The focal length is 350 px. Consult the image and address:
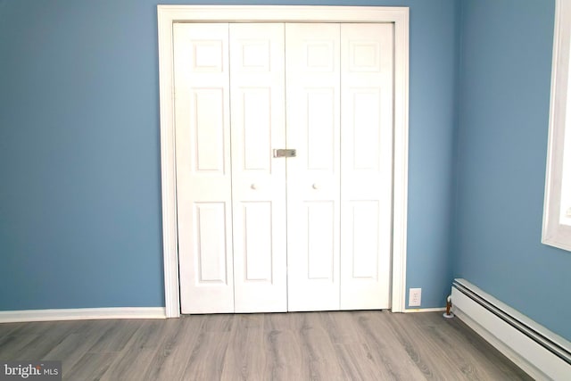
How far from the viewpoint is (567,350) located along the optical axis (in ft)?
5.21

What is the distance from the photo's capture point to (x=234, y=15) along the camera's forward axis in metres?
2.46

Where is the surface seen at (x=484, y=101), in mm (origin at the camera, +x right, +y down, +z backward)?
(1294, -581, -2285)

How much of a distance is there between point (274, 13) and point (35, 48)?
5.56 ft

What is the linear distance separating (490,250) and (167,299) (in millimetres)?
2236

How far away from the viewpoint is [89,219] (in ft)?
8.36

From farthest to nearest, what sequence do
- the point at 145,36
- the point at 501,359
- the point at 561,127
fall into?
the point at 145,36 → the point at 501,359 → the point at 561,127

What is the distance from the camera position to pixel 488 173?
7.36 ft

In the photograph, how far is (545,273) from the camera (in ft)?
5.86

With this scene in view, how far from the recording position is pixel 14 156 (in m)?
2.50

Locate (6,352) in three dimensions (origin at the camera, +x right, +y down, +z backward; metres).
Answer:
(-1.70, 0.99, -2.14)

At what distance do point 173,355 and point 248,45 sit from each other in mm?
2101

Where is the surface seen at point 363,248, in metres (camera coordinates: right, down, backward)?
(0.59, 0.43, -2.63)

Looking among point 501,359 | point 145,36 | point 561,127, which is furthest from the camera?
point 145,36

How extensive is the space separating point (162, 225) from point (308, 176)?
112cm

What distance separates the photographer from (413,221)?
2607 millimetres

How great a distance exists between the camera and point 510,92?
2.03 metres

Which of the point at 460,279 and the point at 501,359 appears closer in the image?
the point at 501,359

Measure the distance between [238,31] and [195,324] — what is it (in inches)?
82.7

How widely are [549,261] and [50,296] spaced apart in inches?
125

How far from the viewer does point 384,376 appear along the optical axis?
187 centimetres

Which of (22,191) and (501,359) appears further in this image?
(22,191)

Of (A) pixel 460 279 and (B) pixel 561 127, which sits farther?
(A) pixel 460 279
